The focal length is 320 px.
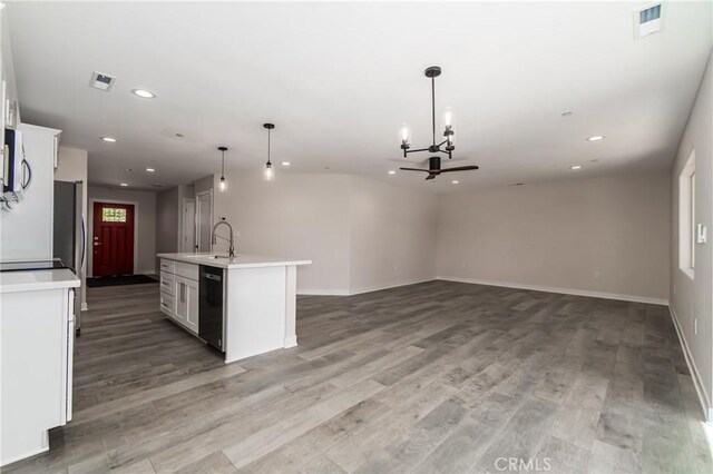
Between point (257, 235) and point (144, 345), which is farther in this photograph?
point (257, 235)

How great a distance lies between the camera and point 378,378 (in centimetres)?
260

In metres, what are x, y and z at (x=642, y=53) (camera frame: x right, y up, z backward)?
(1.93, 1.24, -2.14)

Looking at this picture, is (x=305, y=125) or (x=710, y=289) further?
(x=305, y=125)

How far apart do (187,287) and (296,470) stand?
263 cm

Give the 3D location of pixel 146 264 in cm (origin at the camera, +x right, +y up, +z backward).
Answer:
(-595, -77, -899)

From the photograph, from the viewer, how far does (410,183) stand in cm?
710

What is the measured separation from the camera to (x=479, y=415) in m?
2.09

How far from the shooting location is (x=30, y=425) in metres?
1.63

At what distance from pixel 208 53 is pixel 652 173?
731cm

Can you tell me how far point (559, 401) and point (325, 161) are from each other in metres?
4.32

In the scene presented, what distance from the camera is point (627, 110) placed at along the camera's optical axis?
3.06 m

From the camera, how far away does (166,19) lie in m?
1.87

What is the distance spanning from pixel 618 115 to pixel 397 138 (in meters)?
2.26

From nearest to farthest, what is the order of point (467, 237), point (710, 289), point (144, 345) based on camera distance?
point (710, 289) → point (144, 345) → point (467, 237)

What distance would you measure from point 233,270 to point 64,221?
2385 millimetres

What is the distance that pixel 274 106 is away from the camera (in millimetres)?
3096

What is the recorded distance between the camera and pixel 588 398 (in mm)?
2322

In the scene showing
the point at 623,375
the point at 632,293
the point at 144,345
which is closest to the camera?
the point at 623,375

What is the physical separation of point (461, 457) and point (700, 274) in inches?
101

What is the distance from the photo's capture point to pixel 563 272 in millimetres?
6781

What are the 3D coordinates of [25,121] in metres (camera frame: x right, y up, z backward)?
(-3.68, 1.28, -3.52)

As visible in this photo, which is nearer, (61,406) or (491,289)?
(61,406)
